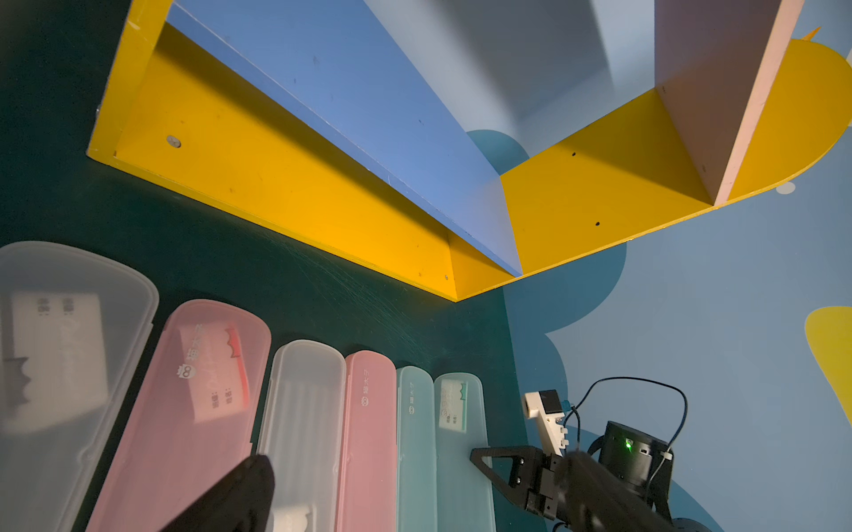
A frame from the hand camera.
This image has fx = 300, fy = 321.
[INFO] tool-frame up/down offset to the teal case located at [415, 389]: down: 8.1 inches
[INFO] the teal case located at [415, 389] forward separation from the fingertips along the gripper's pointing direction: 9.4 inches
